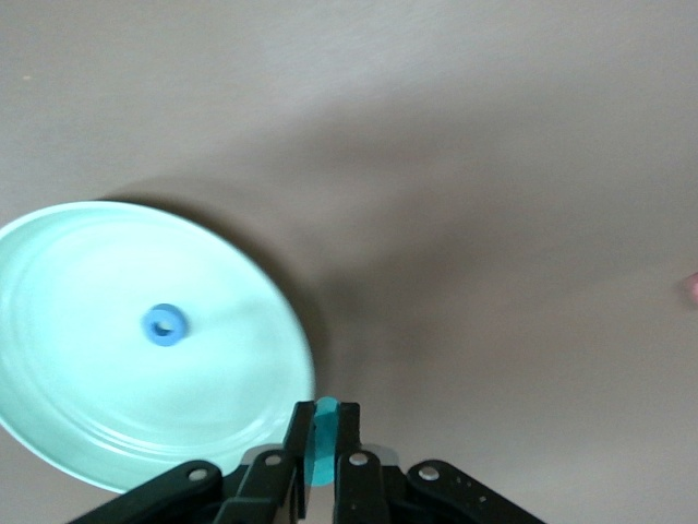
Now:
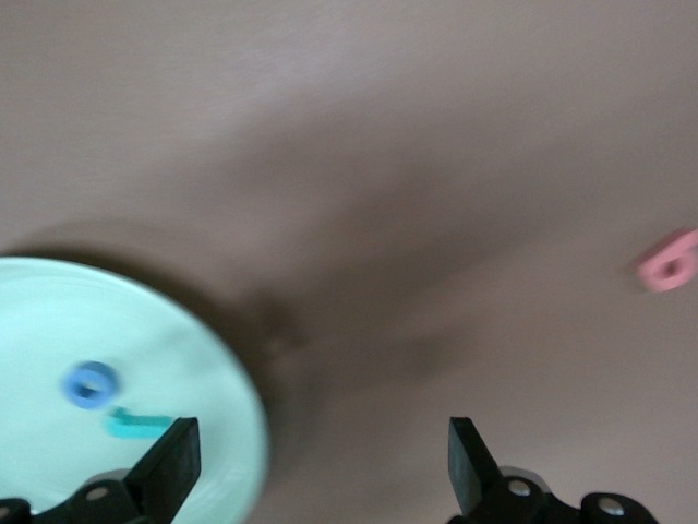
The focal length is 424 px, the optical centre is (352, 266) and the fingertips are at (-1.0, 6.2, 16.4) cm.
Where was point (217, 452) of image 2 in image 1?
[270, 399]
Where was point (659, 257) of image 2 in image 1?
out of view
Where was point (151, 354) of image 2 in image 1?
[224, 305]
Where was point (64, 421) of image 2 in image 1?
[139, 354]
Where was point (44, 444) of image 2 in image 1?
[121, 373]
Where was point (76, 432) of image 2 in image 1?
[150, 366]
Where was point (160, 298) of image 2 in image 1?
[244, 258]
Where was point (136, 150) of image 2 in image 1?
[232, 118]
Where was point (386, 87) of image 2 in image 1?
[468, 84]
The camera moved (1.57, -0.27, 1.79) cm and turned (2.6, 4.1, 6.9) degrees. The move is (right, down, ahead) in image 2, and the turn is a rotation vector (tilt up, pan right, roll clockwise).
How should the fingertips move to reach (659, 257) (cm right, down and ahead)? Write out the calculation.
Match in image 1: out of view, so can't triangulate
Depth ~ 22.2 cm
Right of the camera ~ 16.3 cm
Down from the camera ~ -0.5 cm
Offset = (right, down, depth) - fingertips = (16.3, -0.5, 22.2) - (-1.0, 6.2, 16.4) = (17.3, -6.7, 5.8) cm
Between the fingers? no
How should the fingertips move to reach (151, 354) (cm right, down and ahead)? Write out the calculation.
Match in image 1: (224, 305)
Lens distortion: small
Without the rotation = (224, 305) rotated by (-2.6, -4.1, -6.9) degrees = (196, 343)
Parallax in x = 196 - 151 = 45 px
Pixels from centre = 196 - 352 = -156 px
Depth = (focal length * move right - pixels from centre * move ahead) / parallax = (424 * 1.57 - (-156) * 1.79) / 45 = (665.68 - (-279.24)) / 45 = 944.92 / 45 = 21.0 cm
Right of the camera ~ -10.1 cm
Down from the camera ~ 4.4 cm
Offset = (right, down, depth) - fingertips = (-10.1, 4.4, 21.0) - (-1.0, 6.2, 16.4) = (-9.1, -1.8, 4.6) cm
Between the fingers? no
